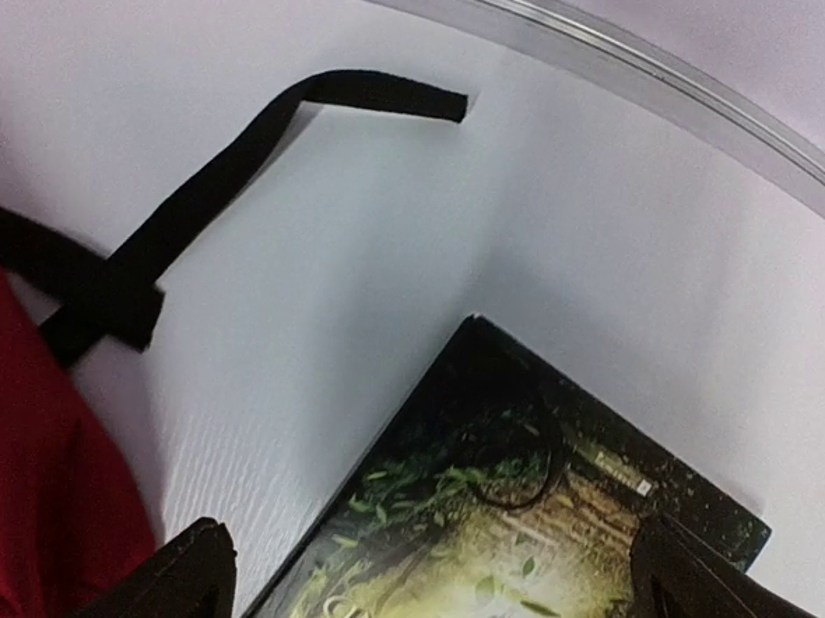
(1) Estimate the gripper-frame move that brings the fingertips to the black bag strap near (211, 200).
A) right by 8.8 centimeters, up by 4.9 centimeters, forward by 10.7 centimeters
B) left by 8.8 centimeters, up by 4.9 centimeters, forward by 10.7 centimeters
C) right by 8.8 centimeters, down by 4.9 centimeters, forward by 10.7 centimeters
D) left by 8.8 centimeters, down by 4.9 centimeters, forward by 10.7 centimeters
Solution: B) left by 8.8 centimeters, up by 4.9 centimeters, forward by 10.7 centimeters
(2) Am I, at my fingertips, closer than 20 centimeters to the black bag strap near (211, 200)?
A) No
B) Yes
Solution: B) Yes
